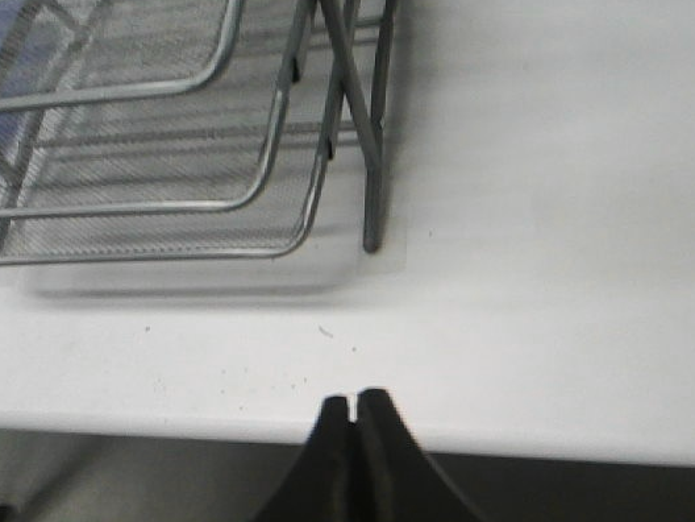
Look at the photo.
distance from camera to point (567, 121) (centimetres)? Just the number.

40.8

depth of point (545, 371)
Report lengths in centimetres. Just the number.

33.4

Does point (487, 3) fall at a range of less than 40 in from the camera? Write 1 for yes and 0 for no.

1

